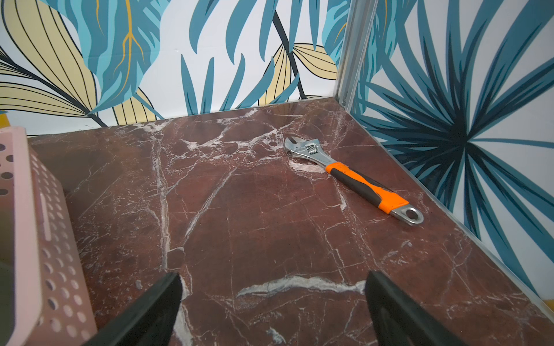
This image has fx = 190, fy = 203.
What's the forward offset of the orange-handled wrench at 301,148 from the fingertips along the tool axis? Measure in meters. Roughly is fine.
About 0.22 m

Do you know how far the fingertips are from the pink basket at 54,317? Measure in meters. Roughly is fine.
About 0.14 m

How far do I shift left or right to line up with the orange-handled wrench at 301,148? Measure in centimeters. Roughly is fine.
Right by 4 cm

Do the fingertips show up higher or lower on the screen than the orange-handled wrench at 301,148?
Lower

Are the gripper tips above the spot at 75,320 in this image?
Yes

